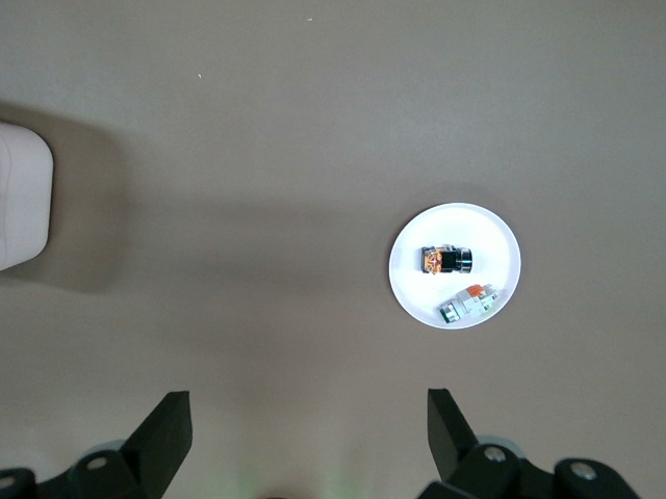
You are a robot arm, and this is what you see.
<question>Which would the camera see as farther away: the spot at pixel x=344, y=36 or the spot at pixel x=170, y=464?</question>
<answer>The spot at pixel x=344, y=36.</answer>
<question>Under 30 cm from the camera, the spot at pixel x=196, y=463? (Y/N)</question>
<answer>N.</answer>
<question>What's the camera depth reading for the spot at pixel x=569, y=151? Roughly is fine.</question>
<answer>About 55 cm.</answer>
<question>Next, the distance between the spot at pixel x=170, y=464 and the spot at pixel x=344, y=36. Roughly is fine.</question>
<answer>About 54 cm.</answer>
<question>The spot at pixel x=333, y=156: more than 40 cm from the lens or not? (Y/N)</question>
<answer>Y.</answer>
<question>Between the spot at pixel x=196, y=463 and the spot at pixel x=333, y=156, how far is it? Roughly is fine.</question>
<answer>About 56 cm.</answer>
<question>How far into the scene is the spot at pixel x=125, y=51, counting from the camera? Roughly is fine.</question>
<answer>About 55 cm.</answer>
